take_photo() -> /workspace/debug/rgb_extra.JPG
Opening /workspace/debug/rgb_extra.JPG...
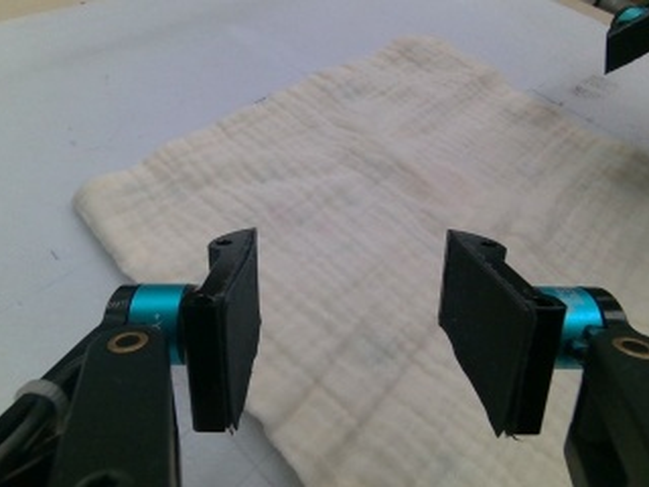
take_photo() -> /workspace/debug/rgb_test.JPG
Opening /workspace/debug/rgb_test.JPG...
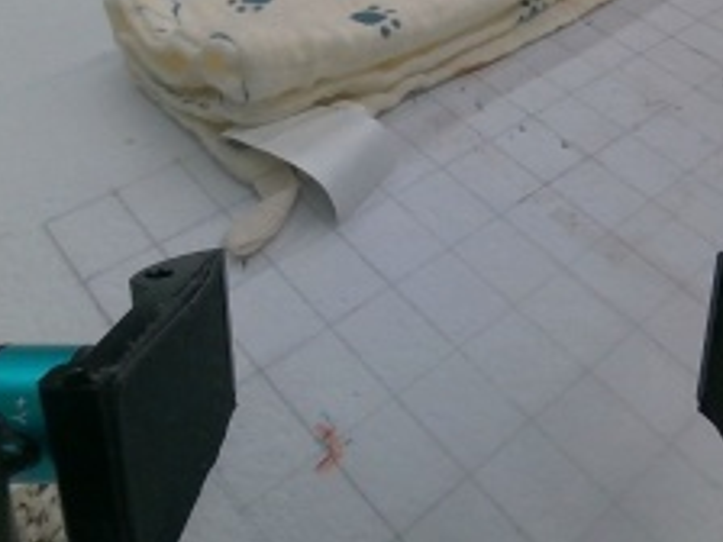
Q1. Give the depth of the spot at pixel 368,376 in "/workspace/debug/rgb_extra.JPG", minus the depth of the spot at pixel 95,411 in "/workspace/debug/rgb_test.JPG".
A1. 10.0 centimetres.

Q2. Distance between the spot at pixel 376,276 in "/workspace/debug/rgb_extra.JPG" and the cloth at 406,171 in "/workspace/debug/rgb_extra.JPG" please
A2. Roughly 7.7 centimetres.

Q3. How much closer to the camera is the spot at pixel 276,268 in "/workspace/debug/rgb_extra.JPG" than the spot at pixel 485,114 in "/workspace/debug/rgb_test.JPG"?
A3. 3.0 centimetres.

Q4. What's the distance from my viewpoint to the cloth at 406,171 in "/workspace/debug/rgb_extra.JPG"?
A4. Roughly 24.7 centimetres.

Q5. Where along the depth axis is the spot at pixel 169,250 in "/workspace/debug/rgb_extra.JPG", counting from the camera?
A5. Roughly 18.7 centimetres.

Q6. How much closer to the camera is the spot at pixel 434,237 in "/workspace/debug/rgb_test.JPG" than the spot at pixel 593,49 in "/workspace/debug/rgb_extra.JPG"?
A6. 21.0 centimetres.

